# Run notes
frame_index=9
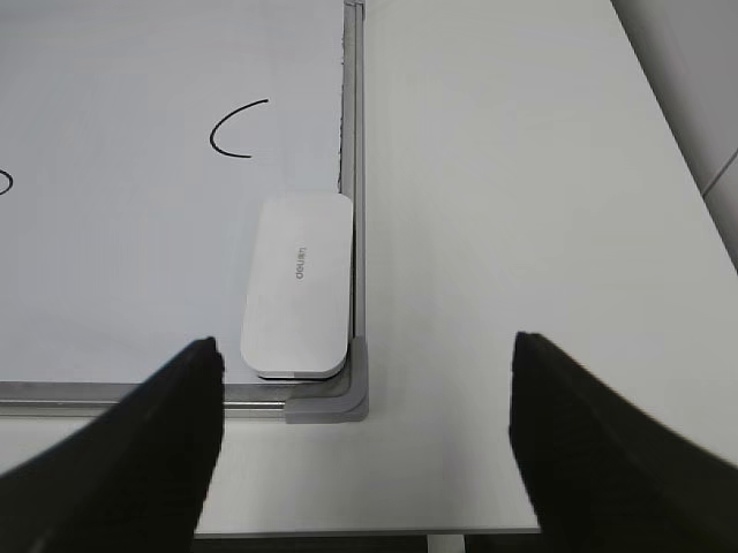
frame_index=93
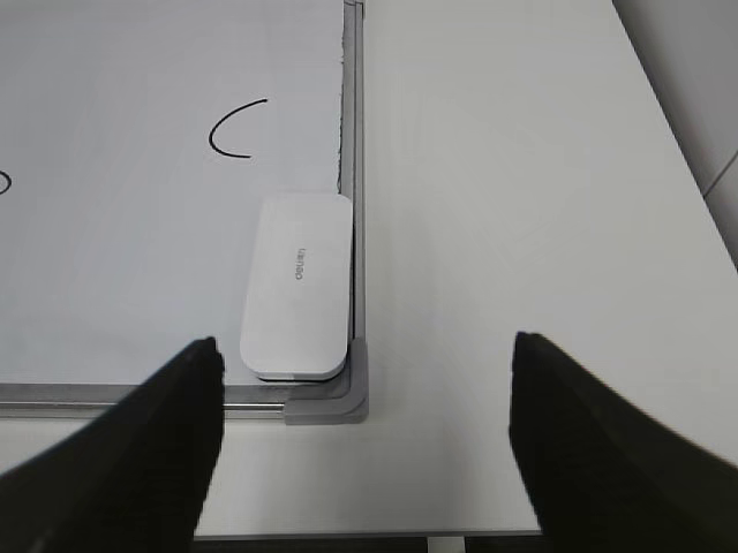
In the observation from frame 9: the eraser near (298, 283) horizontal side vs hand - left
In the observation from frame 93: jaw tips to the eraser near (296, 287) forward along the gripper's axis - 0.206 m
